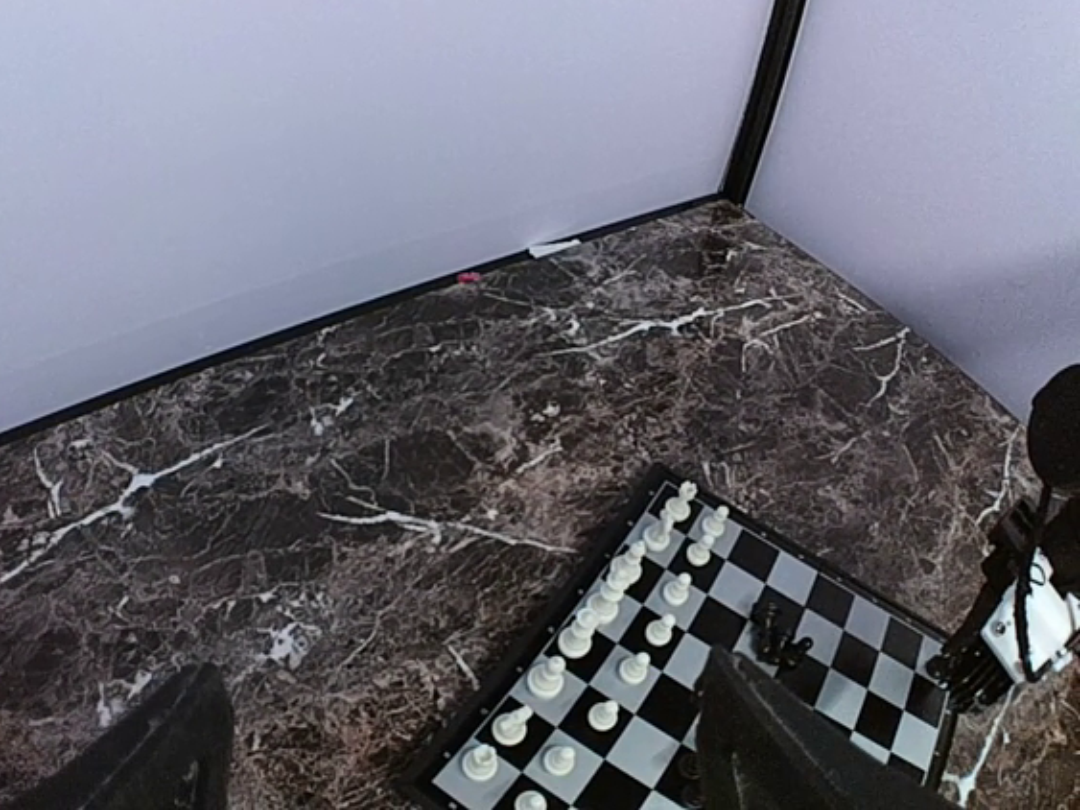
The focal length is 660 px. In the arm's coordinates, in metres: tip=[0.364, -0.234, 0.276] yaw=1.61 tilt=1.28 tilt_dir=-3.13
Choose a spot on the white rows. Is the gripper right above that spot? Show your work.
White rows: at (603, 607)
Where the gripper would land: below the image
Error right in the image ≈ 0.104 m
Error up in the image ≈ 0.138 m
Image right, in the arm's axes = (cos(yaw), sin(yaw)) = (cos(1.61), sin(1.61)) = (-0.039, 0.999)
Image up, in the arm's axes = (-sin(yaw), cos(yaw)) = (-0.999, -0.039)
Move = error right * image right + error up * image up = 0.104 * (-0.039, 0.999) + 0.138 * (-0.999, -0.039) = (-0.142, 0.099) m
New position = tip + move = (0.364, -0.234) + (-0.142, 0.099) = (0.222, -0.135) m
Distance to move = sqrt((-0.142)^2 + 0.099^2) = 0.173 m
Lined up (within 0.02 m)? 0.173 >= 0.02, so no
